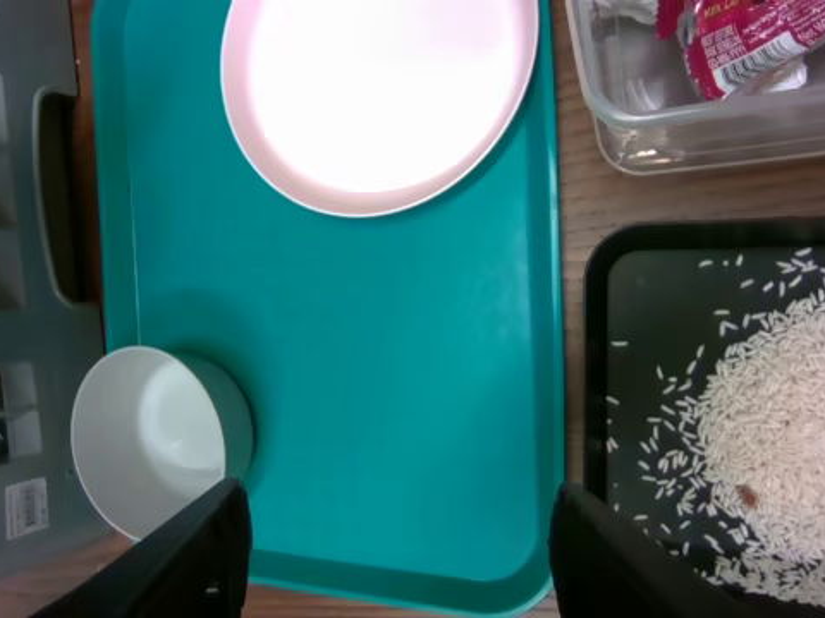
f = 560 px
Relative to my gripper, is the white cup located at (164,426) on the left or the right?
Left

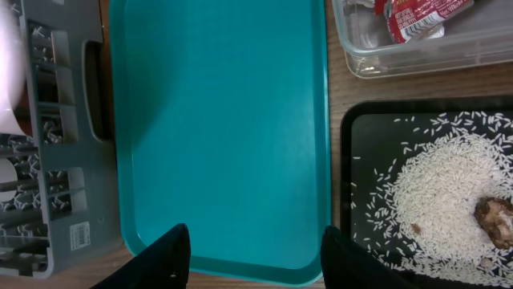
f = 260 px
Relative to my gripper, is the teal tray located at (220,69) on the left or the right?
Left

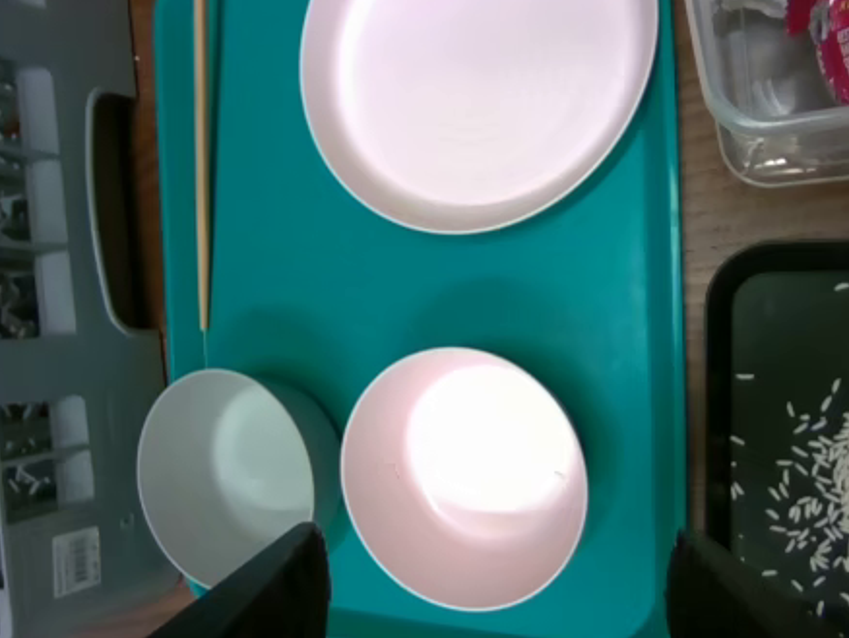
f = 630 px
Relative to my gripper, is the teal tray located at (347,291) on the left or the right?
Left

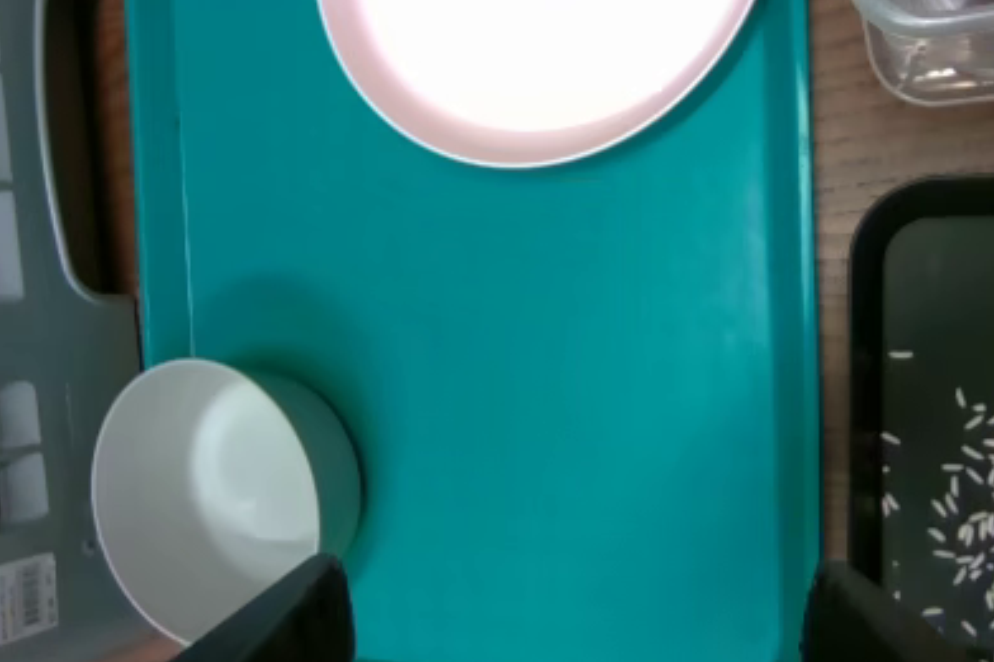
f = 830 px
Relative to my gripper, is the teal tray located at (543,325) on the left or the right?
Left

